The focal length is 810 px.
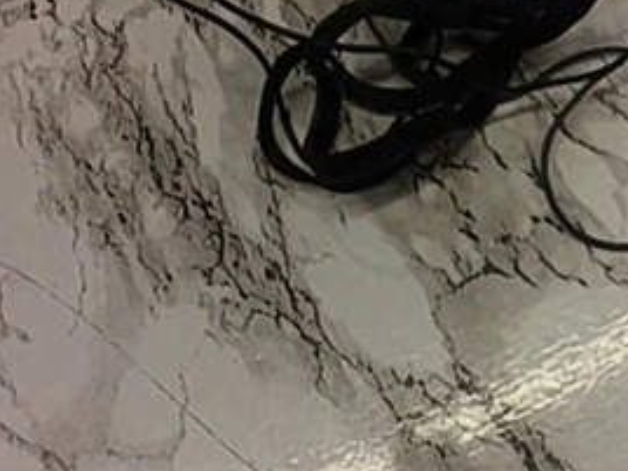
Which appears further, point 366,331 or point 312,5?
point 312,5

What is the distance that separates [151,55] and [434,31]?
0.08 m

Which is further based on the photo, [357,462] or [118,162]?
[118,162]

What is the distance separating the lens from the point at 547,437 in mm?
187

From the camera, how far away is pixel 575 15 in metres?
0.18

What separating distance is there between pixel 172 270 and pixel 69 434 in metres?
0.05

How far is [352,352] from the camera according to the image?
20.0 centimetres

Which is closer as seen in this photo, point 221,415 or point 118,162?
point 221,415

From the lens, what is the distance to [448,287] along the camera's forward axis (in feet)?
0.66

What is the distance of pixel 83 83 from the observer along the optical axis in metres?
0.23

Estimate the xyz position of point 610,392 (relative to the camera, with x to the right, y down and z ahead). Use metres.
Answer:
(0.072, 0.040, 0.188)

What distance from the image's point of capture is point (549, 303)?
7.74 inches

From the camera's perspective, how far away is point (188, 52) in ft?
0.76

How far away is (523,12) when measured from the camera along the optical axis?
0.19m

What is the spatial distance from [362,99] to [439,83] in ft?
0.08

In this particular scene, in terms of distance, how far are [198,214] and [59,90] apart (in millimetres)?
61

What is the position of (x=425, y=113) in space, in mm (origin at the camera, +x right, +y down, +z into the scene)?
(26, -29, 188)

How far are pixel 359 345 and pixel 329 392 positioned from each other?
0.55 inches

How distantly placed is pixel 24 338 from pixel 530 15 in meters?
0.16

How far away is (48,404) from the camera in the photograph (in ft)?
0.68

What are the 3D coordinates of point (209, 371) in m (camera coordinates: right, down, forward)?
(-0.027, 0.034, 0.203)
